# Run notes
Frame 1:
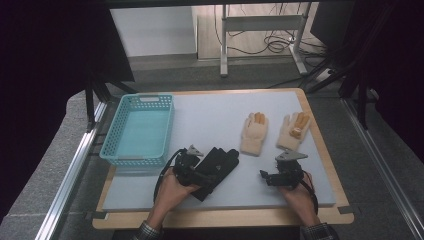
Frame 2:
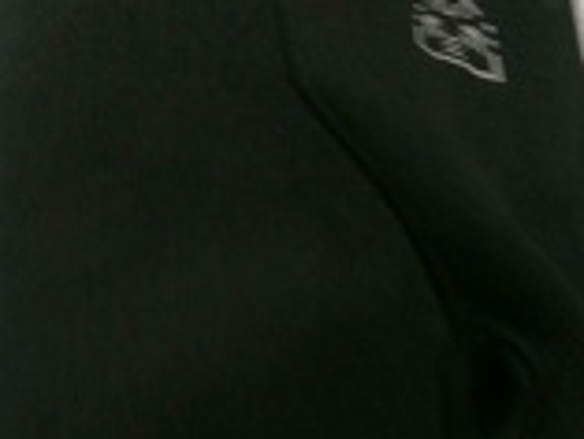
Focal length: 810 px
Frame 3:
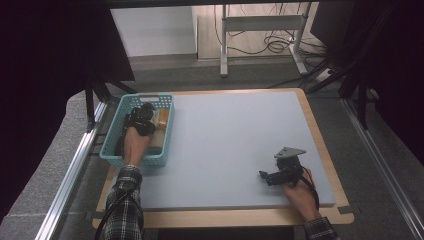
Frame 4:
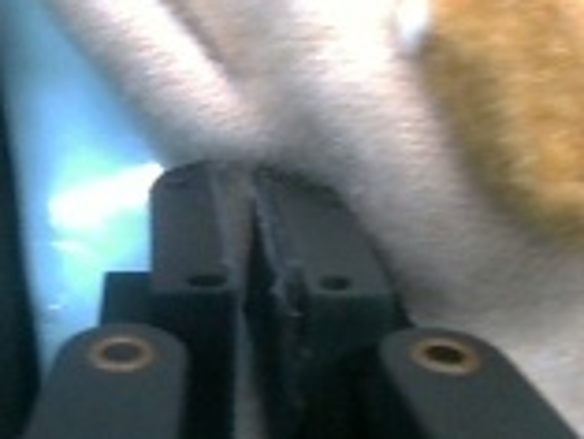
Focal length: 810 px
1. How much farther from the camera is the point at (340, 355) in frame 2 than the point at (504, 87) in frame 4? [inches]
1.5
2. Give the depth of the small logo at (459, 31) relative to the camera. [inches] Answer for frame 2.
6.0
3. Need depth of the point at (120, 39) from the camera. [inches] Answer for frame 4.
3.5
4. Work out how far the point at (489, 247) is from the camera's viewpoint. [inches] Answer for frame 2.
4.9
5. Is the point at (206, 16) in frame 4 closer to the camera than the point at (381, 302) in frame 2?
Yes
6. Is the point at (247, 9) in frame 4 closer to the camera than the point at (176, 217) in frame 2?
Yes
